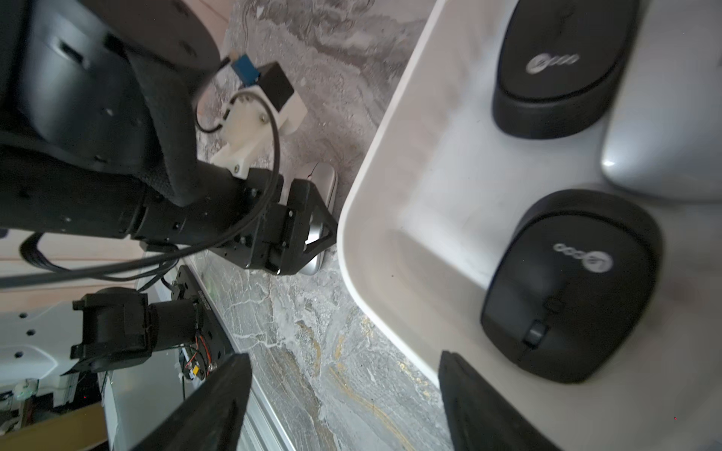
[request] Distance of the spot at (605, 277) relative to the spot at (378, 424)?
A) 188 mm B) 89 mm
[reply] A) 188 mm
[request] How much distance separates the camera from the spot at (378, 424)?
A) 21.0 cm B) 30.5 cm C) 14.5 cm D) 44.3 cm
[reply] A) 21.0 cm
